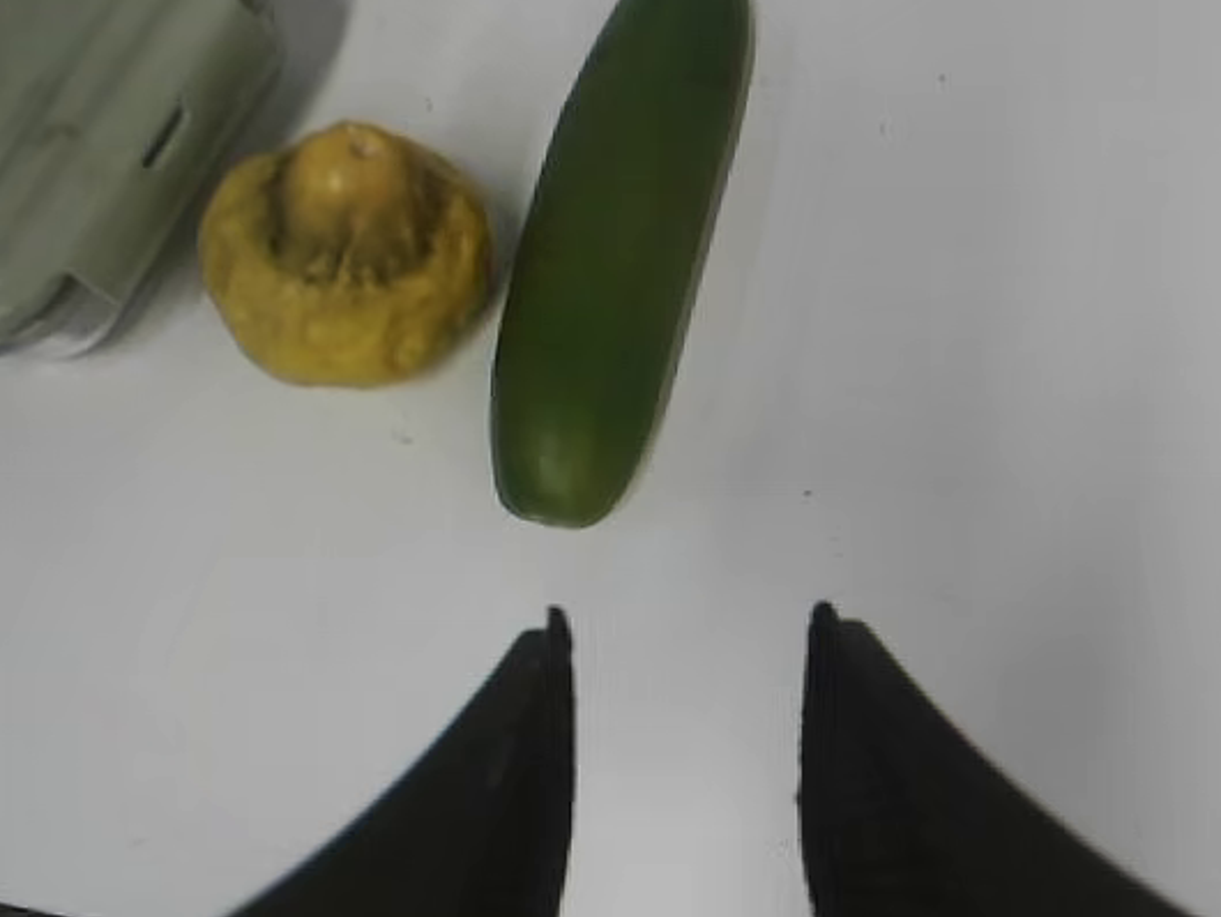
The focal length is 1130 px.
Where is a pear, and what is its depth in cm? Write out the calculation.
Pixel: (349, 256)
Opposite edges: (218, 314), (485, 205)
Span in pixels = √((485 − 218)² + (314 − 205)²) = 288 px
Real span ≈ 7.3 cm
Distance = focal length × real span / span in pixels = 1130 × 7.3 / 288 = 28.6 cm
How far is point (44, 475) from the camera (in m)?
0.325
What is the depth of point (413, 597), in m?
0.316
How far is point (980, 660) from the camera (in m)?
0.310
